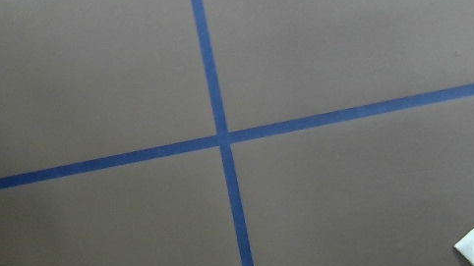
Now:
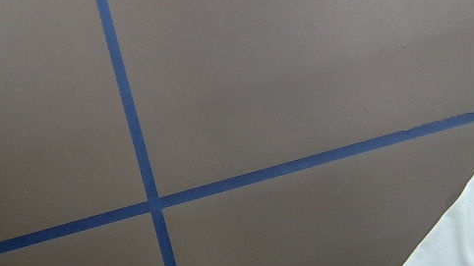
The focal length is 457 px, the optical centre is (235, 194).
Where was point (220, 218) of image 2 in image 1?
[290, 157]
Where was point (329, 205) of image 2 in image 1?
[406, 153]
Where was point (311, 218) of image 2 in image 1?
[385, 165]
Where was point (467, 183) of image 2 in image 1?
out of view
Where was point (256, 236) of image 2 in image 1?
[325, 178]
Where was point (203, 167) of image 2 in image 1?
[275, 104]
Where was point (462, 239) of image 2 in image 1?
out of view
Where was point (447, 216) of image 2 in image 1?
out of view
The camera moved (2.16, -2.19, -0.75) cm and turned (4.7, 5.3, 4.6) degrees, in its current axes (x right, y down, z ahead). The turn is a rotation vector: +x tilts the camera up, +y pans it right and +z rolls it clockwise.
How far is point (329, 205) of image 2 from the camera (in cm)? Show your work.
Same point in image 1: (406, 153)
Lens distortion: small
Corrected for the turn = (406, 153) rotated by (-4.7, -5.3, -4.6) degrees = (356, 180)
Shift in x = 356 - 329 = 27 px
Pixels from centre = 356 - 235 = 121 px
Depth = (focal length * move right - pixels from centre * move ahead) / shift = (457 * 2.16 - 121 * (-0.75)) / 27 = (987.12 - (-90.75)) / 27 = 1077.87 / 27 = 39.9 cm
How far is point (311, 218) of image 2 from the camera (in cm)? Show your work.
Same point in image 1: (385, 165)
Lens distortion: small
Corrected for the turn = (385, 165) rotated by (-4.7, -5.3, -4.6) degrees = (338, 193)
Shift in x = 338 - 311 = 27 px
Pixels from centre = 338 - 235 = 103 px
Depth = (focal length * move right - pixels from centre * move ahead) / shift = (457 * 2.16 - 103 * (-0.75)) / 27 = (987.12 - (-77.25)) / 27 = 1064.37 / 27 = 39.4 cm
